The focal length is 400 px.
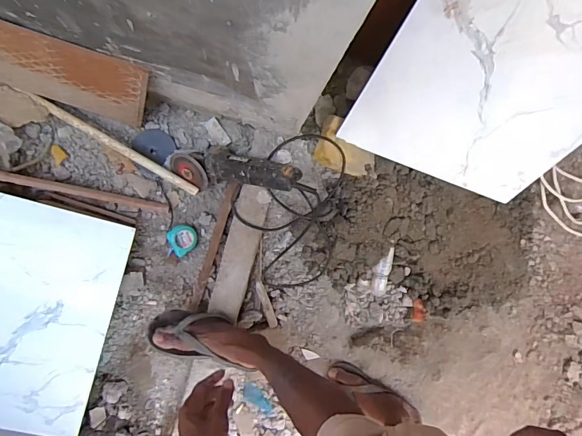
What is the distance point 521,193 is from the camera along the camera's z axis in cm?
101.7

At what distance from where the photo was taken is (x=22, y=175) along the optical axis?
904 millimetres

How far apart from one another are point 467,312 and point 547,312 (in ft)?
0.713

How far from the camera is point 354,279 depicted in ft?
3.394

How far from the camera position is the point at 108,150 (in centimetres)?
93.0

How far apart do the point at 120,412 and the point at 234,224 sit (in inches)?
21.25

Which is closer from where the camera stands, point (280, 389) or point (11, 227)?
point (280, 389)

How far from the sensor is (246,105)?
28.68 inches

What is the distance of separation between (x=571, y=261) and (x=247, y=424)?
3.066 feet

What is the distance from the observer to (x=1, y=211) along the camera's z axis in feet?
2.756

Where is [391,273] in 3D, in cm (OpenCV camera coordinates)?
(25.7, 14.2, 103.2)

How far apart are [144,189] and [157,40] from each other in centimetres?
49.3

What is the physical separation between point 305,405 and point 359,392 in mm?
365

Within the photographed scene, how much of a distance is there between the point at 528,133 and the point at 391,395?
0.665m

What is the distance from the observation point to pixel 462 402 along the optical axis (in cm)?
100.8

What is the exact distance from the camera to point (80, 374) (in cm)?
86.3

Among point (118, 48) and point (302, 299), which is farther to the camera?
point (302, 299)

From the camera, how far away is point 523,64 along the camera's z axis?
0.742 meters

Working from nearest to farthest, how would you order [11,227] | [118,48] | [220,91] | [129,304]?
[118,48]
[220,91]
[11,227]
[129,304]

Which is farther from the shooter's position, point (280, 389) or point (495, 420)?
point (495, 420)

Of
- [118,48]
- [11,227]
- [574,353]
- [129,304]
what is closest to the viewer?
[118,48]

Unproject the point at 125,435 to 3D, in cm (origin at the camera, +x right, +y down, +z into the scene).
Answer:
(-40.5, 53.1, 98.1)

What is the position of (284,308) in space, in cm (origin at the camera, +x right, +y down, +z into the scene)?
(-1.6, 22.2, 98.9)
